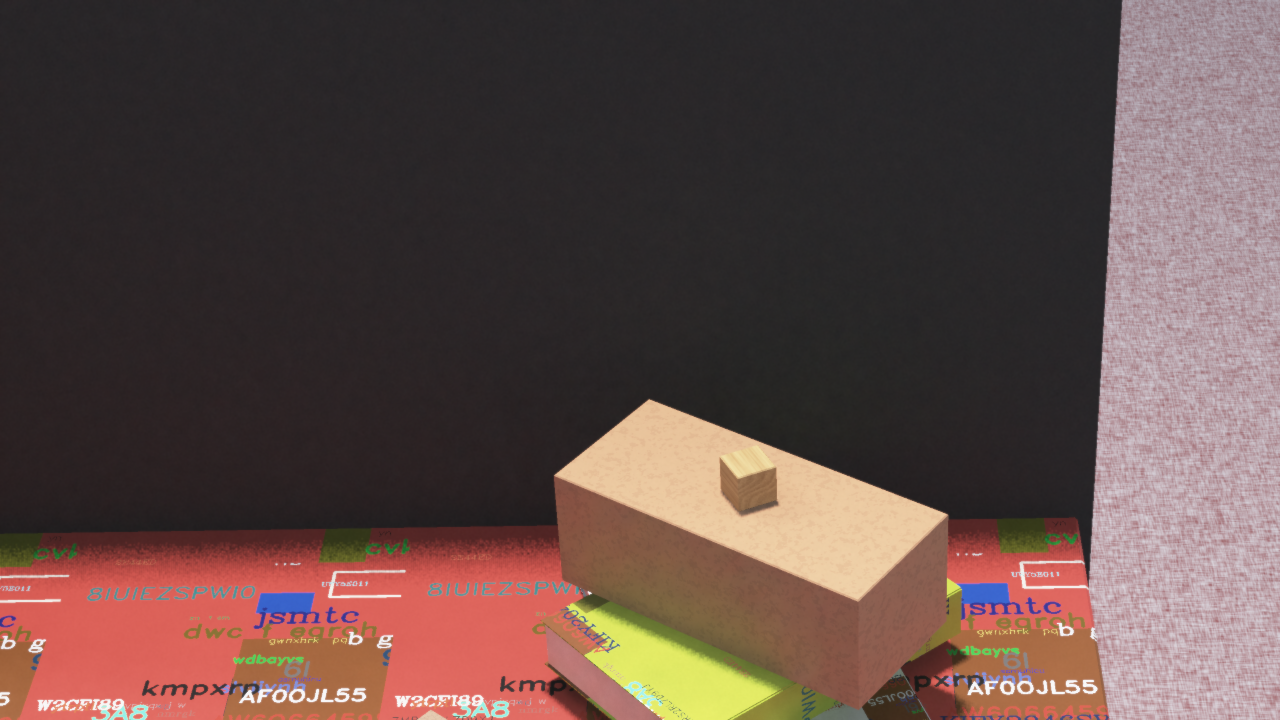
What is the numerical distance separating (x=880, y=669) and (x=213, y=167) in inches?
20.27

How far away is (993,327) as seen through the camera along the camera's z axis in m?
1.706

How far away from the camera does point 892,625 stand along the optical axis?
5.135 ft

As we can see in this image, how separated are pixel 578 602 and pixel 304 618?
19.7 centimetres

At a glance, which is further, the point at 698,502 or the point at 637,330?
the point at 637,330

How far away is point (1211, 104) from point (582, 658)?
257.2cm

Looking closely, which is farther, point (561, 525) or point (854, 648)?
point (561, 525)

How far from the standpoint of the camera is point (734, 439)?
1654 millimetres

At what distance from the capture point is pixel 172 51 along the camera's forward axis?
63.73 inches

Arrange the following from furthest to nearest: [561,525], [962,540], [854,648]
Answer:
[962,540], [561,525], [854,648]

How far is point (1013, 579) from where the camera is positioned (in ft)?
5.698

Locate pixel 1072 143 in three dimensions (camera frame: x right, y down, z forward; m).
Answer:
(0.264, -0.132, 1.630)

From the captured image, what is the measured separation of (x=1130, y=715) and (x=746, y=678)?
4.483ft

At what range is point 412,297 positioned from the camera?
1711 mm

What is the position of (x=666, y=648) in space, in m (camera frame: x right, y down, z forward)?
(0.016, 0.175, 1.619)

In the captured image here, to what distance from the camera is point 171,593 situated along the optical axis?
1.767 m

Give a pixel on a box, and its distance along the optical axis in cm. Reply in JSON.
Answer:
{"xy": [760, 570], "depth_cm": 155.7}

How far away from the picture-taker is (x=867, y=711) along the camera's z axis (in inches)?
63.63
